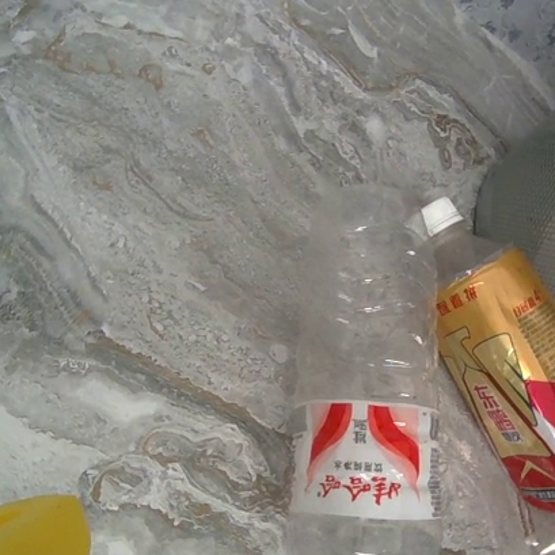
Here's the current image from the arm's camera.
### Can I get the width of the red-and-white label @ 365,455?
I'd put it at 2.4 inches.

